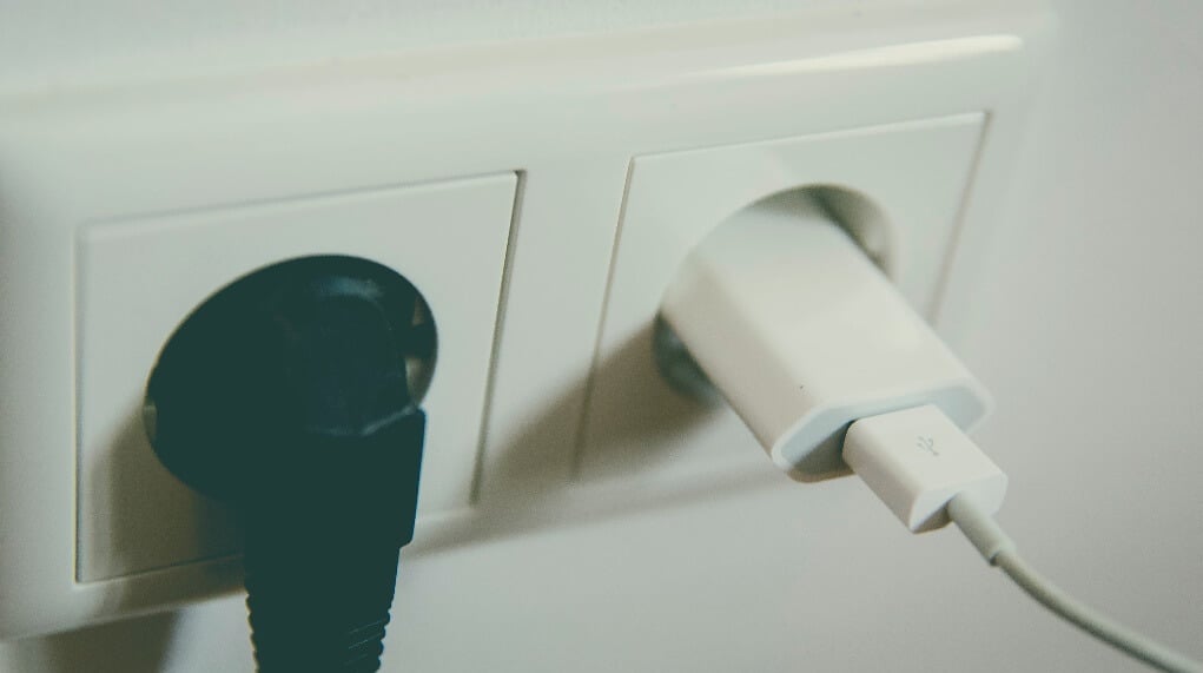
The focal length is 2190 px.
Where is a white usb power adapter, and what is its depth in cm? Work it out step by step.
Location: (807, 334)
Opposite edges: (694, 249), (969, 428)
Span in the image = sqrt((969 - 694)^2 + (428 - 249)^2) = 328 px
Real span ≈ 4.2 cm
Depth = focal length * real span / span in the image = 2190 * 4.2 / 328 = 28.0 cm
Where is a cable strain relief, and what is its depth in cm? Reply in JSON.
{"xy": [979, 527], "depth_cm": 26.7}
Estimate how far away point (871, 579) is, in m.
0.368
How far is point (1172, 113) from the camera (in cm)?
31.9
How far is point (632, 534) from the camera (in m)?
0.331
